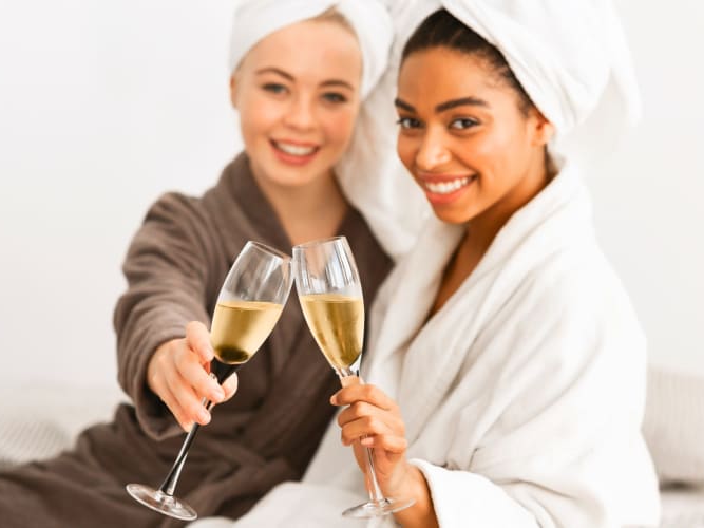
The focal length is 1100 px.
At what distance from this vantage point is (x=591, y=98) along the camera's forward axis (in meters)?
1.97

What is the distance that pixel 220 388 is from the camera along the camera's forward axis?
158 cm

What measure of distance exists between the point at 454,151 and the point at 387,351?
42cm

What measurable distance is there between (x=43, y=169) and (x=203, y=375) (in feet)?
7.75

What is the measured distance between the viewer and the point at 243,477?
7.29 ft

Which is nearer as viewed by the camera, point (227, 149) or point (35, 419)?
point (35, 419)

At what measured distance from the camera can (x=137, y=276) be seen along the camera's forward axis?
2.16 meters

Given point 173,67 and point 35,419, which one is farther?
point 173,67

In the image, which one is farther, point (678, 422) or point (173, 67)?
point (173, 67)

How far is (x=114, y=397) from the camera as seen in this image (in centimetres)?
342

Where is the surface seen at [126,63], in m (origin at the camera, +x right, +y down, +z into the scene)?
(-0.76, -0.68, 3.72)

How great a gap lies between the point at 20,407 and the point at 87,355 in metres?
0.91

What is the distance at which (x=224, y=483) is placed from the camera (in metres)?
2.20

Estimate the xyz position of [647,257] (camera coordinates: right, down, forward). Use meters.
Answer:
(0.96, -0.02, 3.59)

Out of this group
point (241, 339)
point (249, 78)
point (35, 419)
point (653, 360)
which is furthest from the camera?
point (653, 360)

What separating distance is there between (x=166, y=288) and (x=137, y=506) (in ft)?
1.52

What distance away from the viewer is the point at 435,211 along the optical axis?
6.57ft

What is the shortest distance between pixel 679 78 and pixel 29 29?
2120 millimetres

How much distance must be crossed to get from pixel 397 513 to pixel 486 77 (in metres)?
0.75

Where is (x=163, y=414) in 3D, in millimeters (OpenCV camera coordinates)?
(-328, 261, 1913)

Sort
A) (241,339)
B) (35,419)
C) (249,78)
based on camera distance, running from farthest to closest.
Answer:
1. (35,419)
2. (249,78)
3. (241,339)

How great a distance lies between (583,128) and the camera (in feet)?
7.16

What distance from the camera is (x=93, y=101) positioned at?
3.74 metres
